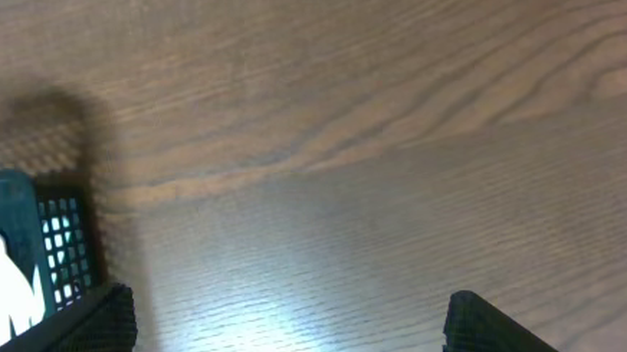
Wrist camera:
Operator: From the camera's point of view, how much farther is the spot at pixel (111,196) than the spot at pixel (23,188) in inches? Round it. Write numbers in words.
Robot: Three inches
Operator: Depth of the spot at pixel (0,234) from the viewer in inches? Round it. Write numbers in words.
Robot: Fifteen inches
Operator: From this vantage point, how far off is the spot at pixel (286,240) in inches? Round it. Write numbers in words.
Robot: Fifteen inches
